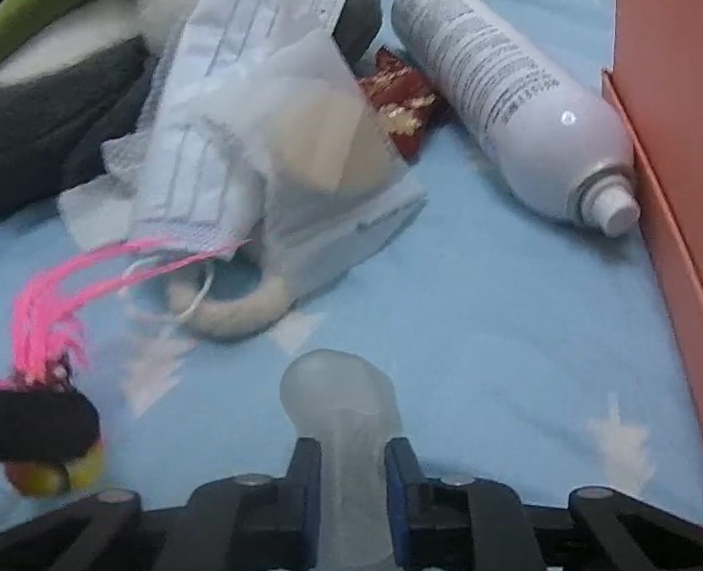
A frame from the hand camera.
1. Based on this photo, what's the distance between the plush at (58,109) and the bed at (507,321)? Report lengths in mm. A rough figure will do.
243
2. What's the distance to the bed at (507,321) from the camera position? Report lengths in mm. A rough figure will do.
227
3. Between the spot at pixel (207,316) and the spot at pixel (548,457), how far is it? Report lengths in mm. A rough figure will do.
135
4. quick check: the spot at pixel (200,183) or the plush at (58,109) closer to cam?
spot at pixel (200,183)
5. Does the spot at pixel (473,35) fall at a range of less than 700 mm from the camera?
Yes.
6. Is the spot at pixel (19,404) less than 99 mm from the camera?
No.
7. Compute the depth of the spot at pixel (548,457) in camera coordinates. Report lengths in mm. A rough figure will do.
182
